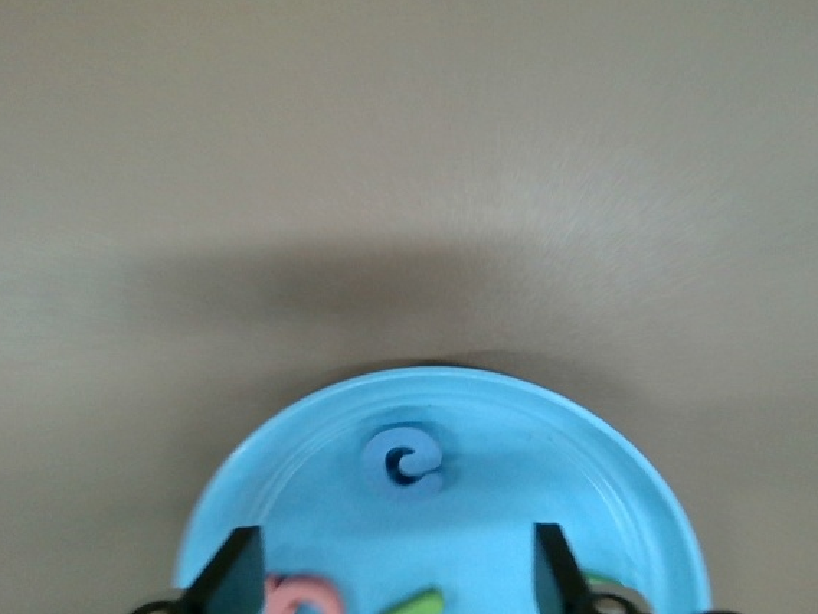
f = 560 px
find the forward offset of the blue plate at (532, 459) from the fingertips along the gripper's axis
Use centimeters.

The gripper's remaining advance to be level with the blue plate at (532, 459) is 5.4 centimeters.

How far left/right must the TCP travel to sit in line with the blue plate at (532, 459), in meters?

The lateral move that lines the hand up with the blue plate at (532, 459) is 0.049 meters right.

